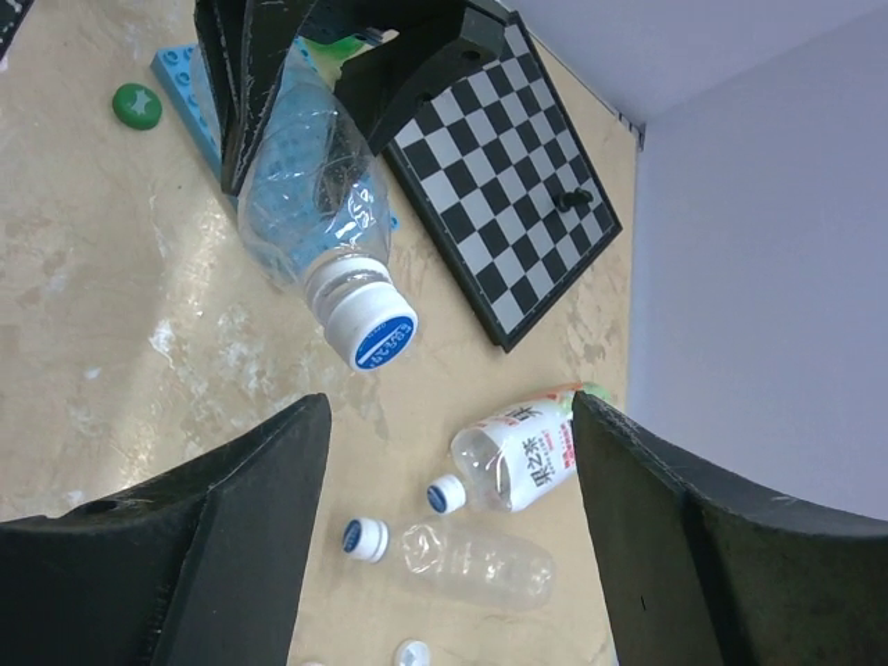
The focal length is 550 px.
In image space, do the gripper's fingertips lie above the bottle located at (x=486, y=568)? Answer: Yes.
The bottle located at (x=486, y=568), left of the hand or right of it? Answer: Right.
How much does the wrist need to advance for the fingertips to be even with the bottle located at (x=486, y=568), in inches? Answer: About 2.5 inches.
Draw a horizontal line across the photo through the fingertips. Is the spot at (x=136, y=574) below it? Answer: Yes.
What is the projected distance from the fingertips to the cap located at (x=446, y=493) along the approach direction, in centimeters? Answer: About 11.0 centimeters.
